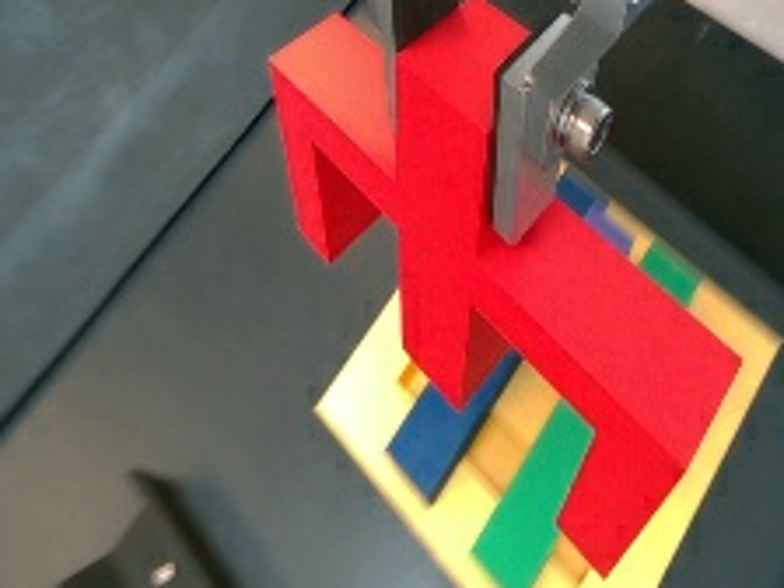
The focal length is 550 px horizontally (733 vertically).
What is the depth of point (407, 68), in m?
0.133
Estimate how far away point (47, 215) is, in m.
0.472
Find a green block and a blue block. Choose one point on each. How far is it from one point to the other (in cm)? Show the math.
Green block: at (519, 537), depth ≈ 32.7 cm
Blue block: at (435, 435), depth ≈ 35.1 cm
Difference in the image plane ≈ 6.5 cm
Depth difference = 35.1 − 32.7 = 2.4 cm
Distance = √(difference in the image plane² + depth difference²) = √(6.5² + 2.4²) = 6.9 cm
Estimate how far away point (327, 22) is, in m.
0.194
